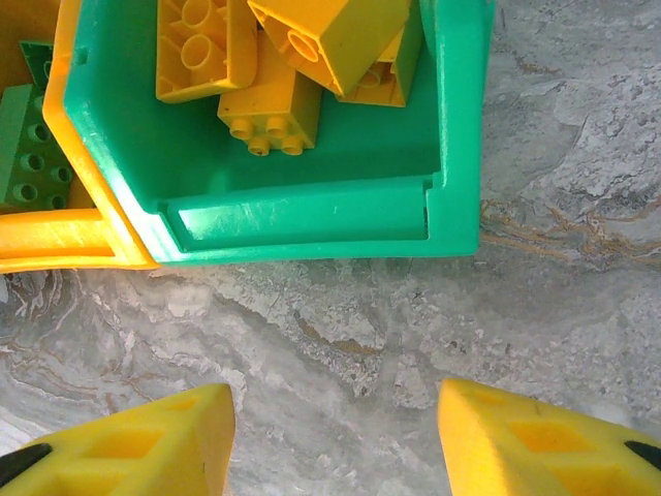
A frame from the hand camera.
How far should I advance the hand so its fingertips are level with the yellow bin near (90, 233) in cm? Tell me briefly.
Approximately 7.7 cm.
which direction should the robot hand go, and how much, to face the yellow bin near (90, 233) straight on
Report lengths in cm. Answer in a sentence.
Correction is 9.6 cm left and 1.0 cm up.
